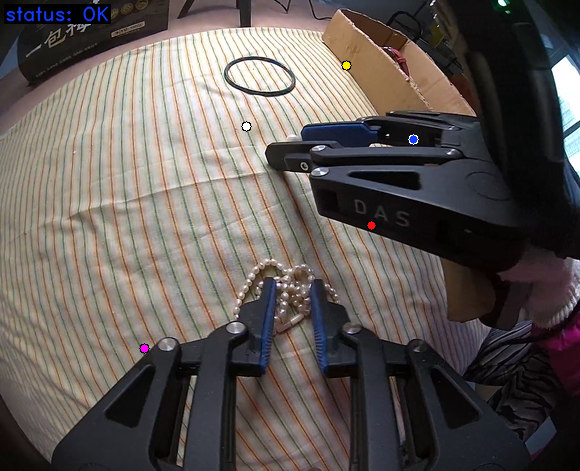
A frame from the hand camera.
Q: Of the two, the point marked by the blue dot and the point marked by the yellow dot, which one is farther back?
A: the point marked by the yellow dot
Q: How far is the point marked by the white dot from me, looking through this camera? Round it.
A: 15 cm
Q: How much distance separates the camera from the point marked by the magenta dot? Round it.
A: 9 cm
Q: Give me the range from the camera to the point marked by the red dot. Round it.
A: 7 cm
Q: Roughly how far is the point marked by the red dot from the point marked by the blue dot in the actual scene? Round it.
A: 8 cm
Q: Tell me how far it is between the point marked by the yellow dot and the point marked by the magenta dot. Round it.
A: 34 cm
